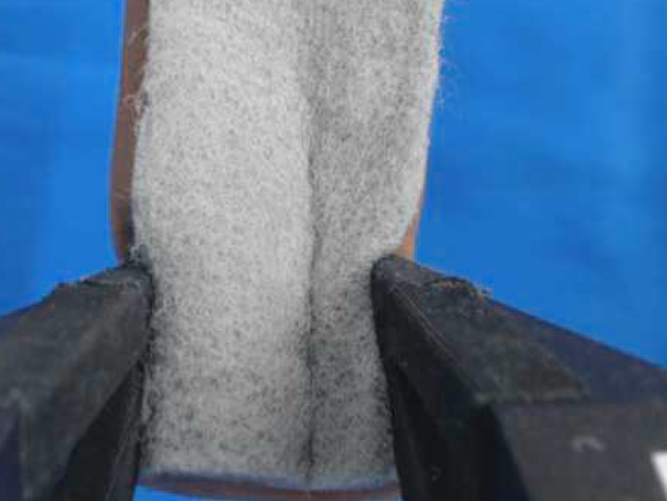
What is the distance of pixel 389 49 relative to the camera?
15.2 cm

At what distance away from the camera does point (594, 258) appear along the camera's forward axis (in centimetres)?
28.6

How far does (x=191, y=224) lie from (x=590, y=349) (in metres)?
0.062

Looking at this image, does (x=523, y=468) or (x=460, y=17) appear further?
(x=460, y=17)

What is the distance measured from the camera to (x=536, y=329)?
0.117 metres

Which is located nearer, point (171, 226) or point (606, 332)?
point (171, 226)

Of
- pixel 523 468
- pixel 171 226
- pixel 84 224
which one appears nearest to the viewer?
pixel 523 468

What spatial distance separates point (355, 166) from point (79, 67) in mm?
164

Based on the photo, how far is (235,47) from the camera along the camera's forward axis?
0.149m

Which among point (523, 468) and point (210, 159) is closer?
point (523, 468)

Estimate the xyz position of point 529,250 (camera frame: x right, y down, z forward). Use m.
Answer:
(0.056, 0.000, 0.285)

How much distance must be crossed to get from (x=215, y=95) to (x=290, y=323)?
0.037 metres

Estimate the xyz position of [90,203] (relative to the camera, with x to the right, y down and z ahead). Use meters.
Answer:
(-0.071, -0.014, 0.278)

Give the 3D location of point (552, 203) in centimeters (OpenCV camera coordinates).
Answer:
(6.4, -1.4, 28.9)

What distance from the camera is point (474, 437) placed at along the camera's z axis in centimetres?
9.3

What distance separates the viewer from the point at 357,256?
0.497 feet

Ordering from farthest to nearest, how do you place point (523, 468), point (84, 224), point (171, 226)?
point (84, 224) > point (171, 226) > point (523, 468)

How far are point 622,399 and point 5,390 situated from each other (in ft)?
0.193

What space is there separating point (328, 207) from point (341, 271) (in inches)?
0.40

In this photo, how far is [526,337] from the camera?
4.42 inches

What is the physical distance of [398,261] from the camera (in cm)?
15.4

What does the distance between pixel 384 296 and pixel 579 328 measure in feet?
0.492

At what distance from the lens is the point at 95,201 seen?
0.912ft
